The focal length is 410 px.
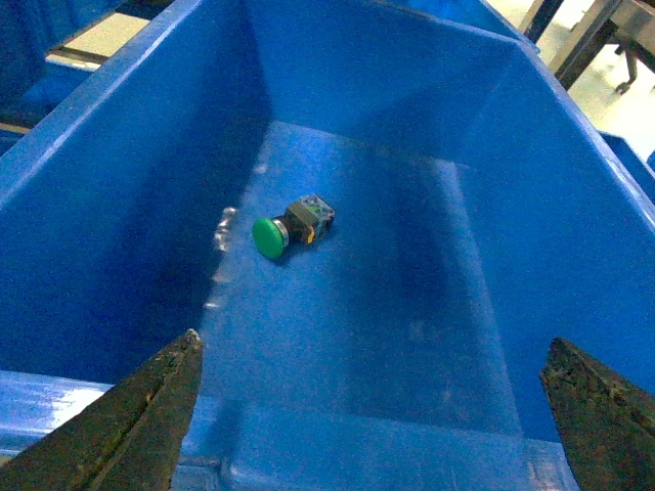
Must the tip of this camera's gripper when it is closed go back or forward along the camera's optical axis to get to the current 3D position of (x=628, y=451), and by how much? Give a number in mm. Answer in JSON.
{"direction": "back", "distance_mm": 27}

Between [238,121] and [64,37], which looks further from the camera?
[64,37]

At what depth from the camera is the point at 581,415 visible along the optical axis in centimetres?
8.6

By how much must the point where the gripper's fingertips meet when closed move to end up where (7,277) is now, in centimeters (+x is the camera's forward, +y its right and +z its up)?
(5.8, -13.8, 1.4)

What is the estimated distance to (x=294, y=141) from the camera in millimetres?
520

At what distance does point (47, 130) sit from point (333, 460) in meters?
0.186

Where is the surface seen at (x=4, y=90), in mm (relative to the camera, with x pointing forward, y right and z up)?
(444, -361, 179)

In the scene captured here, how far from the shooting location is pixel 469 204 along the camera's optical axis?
1.649 ft

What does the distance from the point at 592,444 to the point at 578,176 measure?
0.299 metres

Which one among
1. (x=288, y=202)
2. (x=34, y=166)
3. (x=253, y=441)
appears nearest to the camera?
(x=253, y=441)

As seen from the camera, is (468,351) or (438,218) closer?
(468,351)

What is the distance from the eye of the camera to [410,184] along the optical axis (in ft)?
1.708

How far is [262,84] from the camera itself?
51.4 centimetres

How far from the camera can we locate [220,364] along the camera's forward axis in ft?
0.988

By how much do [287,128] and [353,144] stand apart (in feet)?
0.297

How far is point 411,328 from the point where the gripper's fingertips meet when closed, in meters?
0.275

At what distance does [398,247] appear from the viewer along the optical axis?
0.436 m

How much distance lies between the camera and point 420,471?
120 mm

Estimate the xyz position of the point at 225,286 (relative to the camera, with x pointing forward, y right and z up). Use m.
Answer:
(0.347, -0.093, -0.028)

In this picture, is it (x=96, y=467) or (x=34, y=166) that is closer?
(x=96, y=467)

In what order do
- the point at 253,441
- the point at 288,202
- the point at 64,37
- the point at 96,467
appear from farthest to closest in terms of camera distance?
the point at 64,37 → the point at 288,202 → the point at 253,441 → the point at 96,467

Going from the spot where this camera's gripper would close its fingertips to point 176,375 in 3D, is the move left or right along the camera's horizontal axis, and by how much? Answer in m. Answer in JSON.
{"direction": "left", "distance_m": 0.041}

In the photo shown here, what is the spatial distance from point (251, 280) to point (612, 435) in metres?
0.307

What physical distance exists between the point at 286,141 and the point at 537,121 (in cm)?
28.6

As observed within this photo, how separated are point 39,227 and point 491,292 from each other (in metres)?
0.374

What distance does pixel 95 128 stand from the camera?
205mm

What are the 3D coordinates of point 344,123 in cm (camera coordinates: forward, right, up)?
(54.6, 1.2, 17.5)
